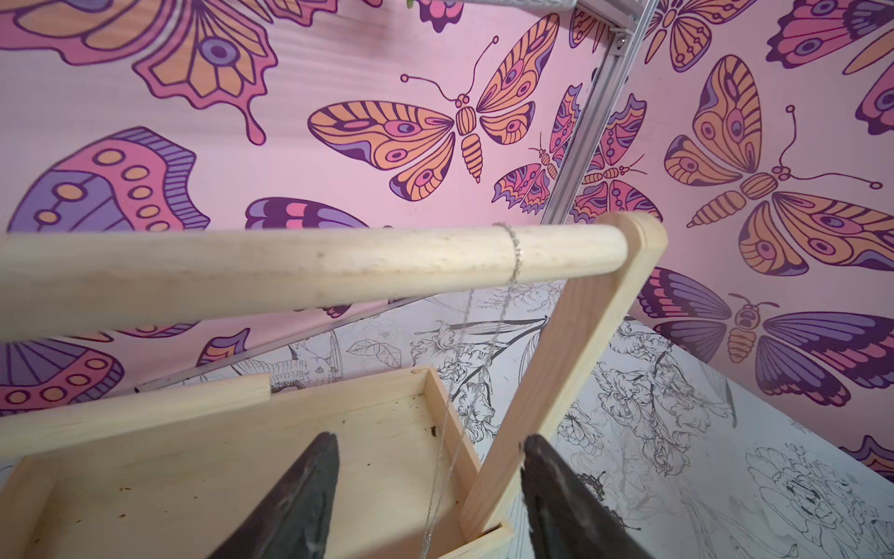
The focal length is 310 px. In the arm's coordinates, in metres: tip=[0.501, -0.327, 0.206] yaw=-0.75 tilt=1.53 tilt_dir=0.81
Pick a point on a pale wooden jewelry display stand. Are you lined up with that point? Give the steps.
Pale wooden jewelry display stand: at (141, 474)
Where the gripper would land if lowered straight down: below the picture
Gap right in the picture ≈ -0.187 m
Gap up in the picture ≈ 0.077 m
Picture right, in the arm's axes = (cos(yaw), sin(yaw)) = (cos(-0.75), sin(-0.75)) = (0.732, -0.682)
Picture up, in the arm's axes = (-sin(yaw), cos(yaw)) = (0.682, 0.732)
Move = gap right · picture right + gap up · picture up = -0.187 · (0.732, -0.682) + 0.077 · (0.682, 0.732) = (-0.084, 0.184) m
Target = tip + move = (0.501, -0.327) + (-0.084, 0.184) = (0.417, -0.143) m
Length of the move = √((-0.084)² + 0.184²) = 0.202 m
Lined up (within 0.02 m)? 0.202 ≥ 0.02, so no
